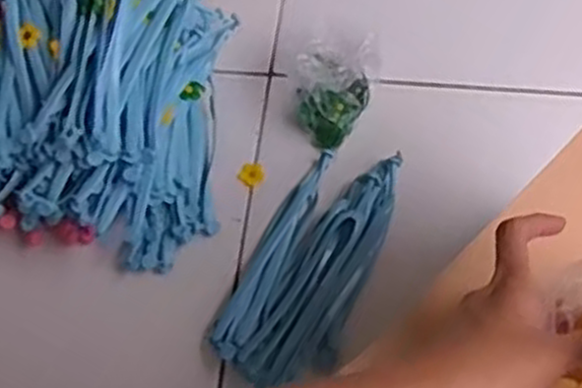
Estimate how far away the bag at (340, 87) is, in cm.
76.1
